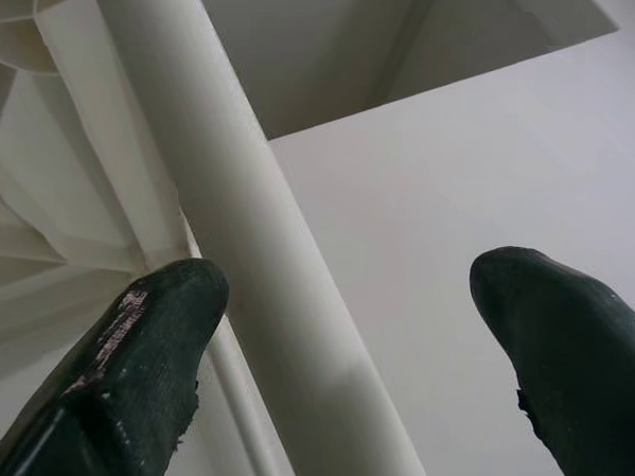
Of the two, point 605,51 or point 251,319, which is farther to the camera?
point 605,51

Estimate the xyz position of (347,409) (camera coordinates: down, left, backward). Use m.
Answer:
(0.038, -0.006, -0.095)

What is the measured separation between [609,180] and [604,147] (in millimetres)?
68

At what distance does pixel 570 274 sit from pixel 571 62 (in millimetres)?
991

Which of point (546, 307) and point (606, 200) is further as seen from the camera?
point (606, 200)

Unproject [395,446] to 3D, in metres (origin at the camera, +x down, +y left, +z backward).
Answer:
(0.045, -0.017, -0.095)

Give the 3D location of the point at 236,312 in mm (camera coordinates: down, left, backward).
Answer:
(18, 20, -107)

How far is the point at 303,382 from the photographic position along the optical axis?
3.83 inches

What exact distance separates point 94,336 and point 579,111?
0.990m

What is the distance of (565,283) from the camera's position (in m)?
0.073

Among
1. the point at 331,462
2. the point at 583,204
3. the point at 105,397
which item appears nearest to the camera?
the point at 105,397

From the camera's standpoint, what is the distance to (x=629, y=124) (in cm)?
84.2

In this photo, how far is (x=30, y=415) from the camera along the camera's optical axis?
0.185 ft

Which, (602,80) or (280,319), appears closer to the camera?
(280,319)

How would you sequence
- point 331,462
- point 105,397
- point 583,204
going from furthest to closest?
point 583,204 > point 331,462 > point 105,397

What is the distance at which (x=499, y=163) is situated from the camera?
2.657 ft

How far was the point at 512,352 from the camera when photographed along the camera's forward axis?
0.090m

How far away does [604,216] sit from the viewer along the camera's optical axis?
790mm

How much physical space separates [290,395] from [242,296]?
26 millimetres

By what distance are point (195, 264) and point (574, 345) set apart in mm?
73

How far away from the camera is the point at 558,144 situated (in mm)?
827

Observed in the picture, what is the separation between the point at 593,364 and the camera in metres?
0.067
